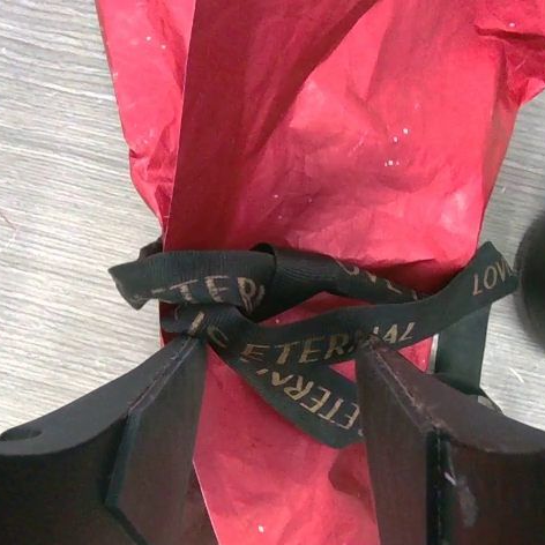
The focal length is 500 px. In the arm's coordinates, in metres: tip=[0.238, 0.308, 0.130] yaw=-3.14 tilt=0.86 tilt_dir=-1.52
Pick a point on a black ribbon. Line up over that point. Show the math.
Black ribbon: pixel (312, 334)
Going straight down, the gripper lands at: (277, 343)
Error right in the image: about 0.011 m
Error up in the image: about 0.003 m
Image right, in the arm's axes = (cos(yaw), sin(yaw)) = (cos(-3.14), sin(-3.14)) = (-1.000, -0.002)
Image up, in the arm's axes = (-sin(yaw), cos(yaw)) = (0.002, -1.000)
Move = error right * image right + error up * image up = 0.011 * (-1.000, -0.002) + 0.003 * (0.002, -1.000) = (-0.011, -0.003) m
Target = tip + move = (0.238, 0.308) + (-0.011, -0.003) = (0.227, 0.305) m
Length of the move = sqrt((-0.011)^2 + (-0.003)^2) = 0.011 m
Lined up to begin with (within 0.02 m)? 0.011 < 0.02, so yes
